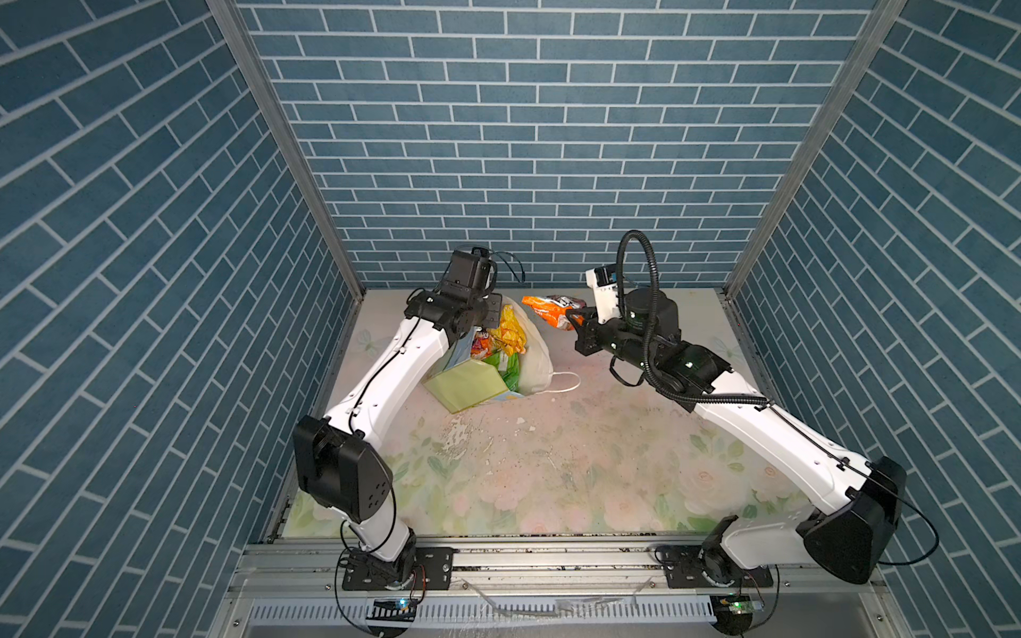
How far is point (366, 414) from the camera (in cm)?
45.9
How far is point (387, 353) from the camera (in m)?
0.516
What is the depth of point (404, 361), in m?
0.511
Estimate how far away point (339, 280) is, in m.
1.192
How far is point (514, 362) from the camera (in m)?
0.909
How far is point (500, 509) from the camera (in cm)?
82.7
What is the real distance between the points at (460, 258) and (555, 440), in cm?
51.9
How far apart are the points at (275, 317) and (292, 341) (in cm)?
8.7
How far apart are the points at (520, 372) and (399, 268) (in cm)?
57.7
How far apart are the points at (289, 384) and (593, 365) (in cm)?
75.8
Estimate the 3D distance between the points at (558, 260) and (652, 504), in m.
0.705
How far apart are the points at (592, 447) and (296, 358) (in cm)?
75.2
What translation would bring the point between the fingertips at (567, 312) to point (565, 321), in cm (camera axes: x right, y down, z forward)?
-0.4, 1.7, 0.3
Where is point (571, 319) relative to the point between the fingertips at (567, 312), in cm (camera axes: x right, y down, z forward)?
0.6, 1.4, -1.2
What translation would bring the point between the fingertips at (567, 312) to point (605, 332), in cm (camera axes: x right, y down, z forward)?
5.2, 3.5, -9.9
